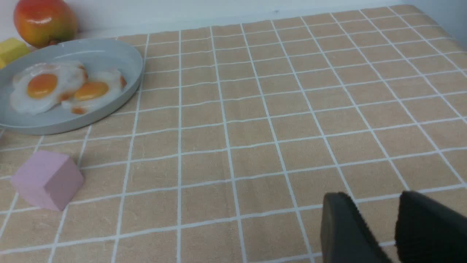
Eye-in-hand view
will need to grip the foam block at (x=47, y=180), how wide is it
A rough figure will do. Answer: Approx. 5 cm.
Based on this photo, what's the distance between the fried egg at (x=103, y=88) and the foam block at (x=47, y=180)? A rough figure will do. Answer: Approx. 16 cm.
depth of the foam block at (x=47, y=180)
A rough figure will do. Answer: Approx. 26 cm.
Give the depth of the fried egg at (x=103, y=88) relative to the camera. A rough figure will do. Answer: Approx. 40 cm.
